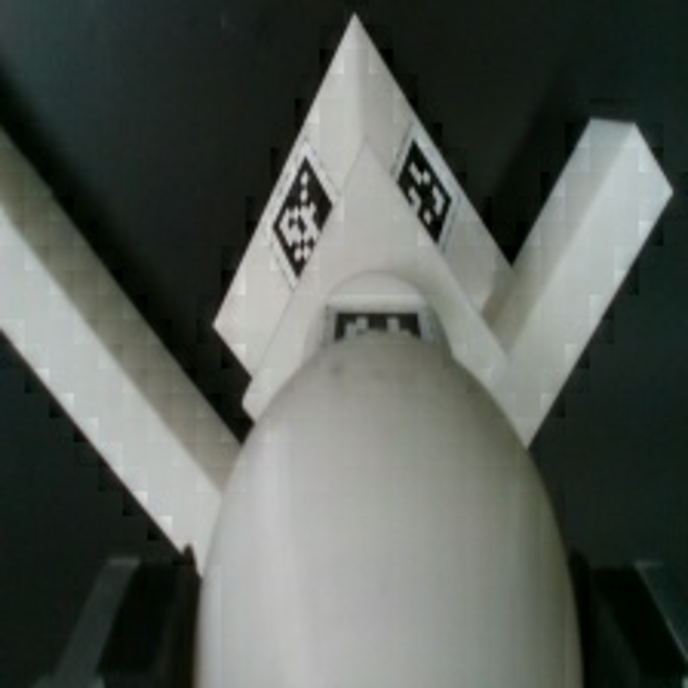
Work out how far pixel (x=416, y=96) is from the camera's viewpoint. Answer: Looking through the camera, pixel (x=416, y=96) is about 190 mm away.
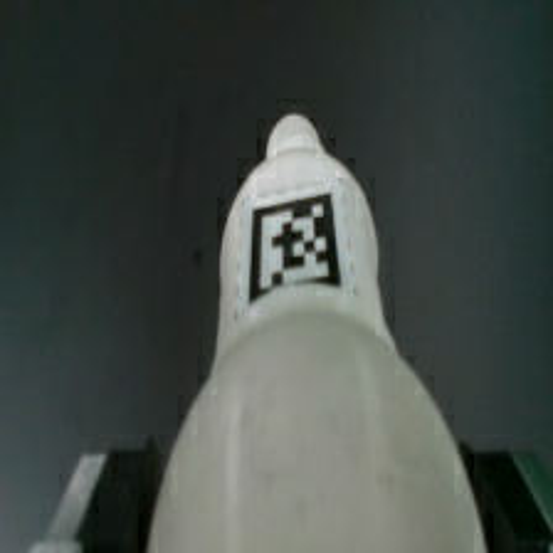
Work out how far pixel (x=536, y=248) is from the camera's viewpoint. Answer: Looking through the camera, pixel (x=536, y=248) is about 232 mm away.
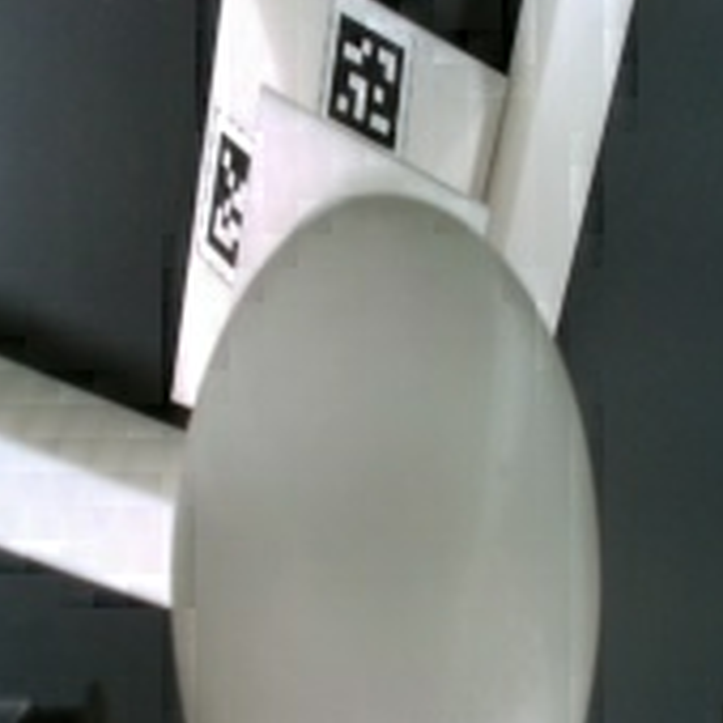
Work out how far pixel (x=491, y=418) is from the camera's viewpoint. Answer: Looking through the camera, pixel (x=491, y=418) is about 88 mm away.
